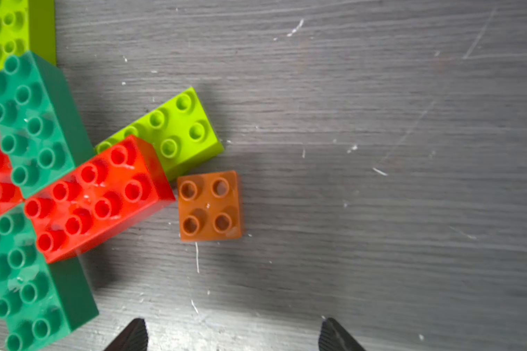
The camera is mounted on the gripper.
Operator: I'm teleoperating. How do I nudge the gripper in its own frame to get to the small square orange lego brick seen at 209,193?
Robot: Shift 1.5 cm left, 3.6 cm up and 4.3 cm forward.
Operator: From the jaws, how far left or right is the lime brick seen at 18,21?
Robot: 13.3 cm left or so.
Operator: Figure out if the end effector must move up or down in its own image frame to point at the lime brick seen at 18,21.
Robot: That's a move up.
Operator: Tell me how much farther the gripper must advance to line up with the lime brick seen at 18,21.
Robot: 10.6 cm or so.
